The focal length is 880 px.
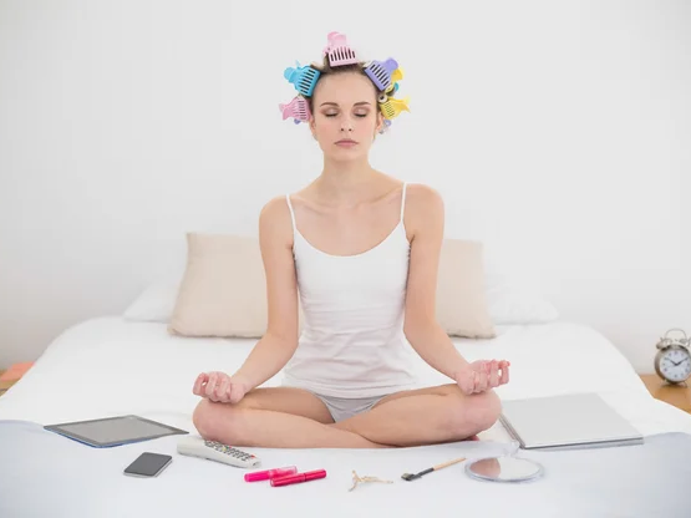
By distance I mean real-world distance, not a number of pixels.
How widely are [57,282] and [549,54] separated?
2.13m

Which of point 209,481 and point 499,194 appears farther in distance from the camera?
point 499,194

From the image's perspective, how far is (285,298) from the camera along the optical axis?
203cm

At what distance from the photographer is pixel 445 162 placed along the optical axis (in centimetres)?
345

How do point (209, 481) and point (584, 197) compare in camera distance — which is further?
point (584, 197)

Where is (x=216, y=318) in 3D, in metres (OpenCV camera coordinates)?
(-0.43, 0.20, 2.91)

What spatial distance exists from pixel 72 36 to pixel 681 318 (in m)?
2.64

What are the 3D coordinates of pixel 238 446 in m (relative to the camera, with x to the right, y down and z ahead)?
(-0.22, 0.38, 1.79)

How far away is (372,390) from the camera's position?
199 cm

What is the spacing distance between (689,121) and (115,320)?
2.33 m

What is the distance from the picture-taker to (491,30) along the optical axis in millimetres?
3411

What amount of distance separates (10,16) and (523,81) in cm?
199

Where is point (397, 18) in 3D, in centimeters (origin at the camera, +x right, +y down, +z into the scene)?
(20, -93, 340)

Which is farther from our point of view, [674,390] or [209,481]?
[674,390]

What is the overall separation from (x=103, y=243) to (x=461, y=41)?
5.28 ft

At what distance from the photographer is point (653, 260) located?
350 cm

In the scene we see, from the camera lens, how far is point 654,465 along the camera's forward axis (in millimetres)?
1665

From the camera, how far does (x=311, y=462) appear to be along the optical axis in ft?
5.39

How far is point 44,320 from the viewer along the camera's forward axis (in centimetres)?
349

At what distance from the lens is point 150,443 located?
1.79 meters

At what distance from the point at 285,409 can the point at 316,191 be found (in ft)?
1.74
